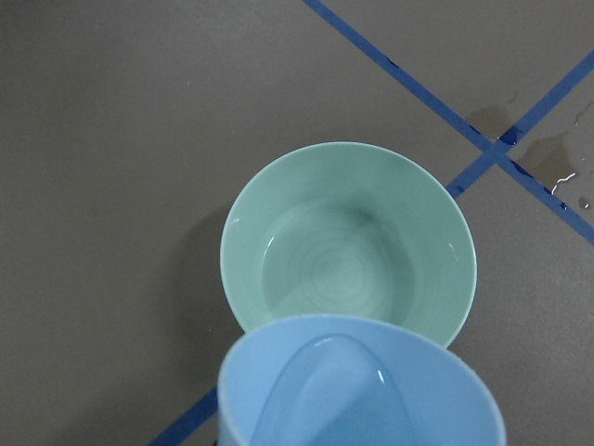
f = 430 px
From the viewpoint of this photo, point (x=590, y=104) is 292 mm away.
Of point (x=192, y=319) and point (x=303, y=82), the one farther from the camera is point (x=303, y=82).
Between point (x=198, y=162) and point (x=500, y=37), the one lying at greater depth is point (x=500, y=37).
In camera coordinates, point (x=141, y=21) has a depth of 315 mm.
The range from the camera to point (x=565, y=121) is 286 mm.
The vector from point (x=303, y=82) to point (x=565, y=121) has a length of 179 mm.
The estimated distance from point (x=141, y=21) to point (x=590, y=104) is 324 mm.
